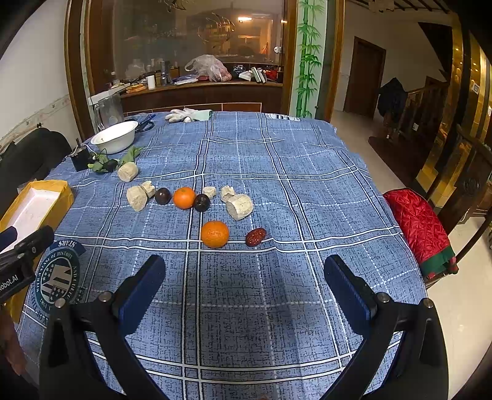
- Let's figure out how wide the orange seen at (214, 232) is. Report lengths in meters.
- Close to 0.033 m.
